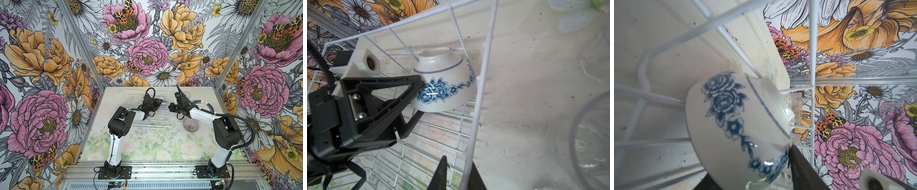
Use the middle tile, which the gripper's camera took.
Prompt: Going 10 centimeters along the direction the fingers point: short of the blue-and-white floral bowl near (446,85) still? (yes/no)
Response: no

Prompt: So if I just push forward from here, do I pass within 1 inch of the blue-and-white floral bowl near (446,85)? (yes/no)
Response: no

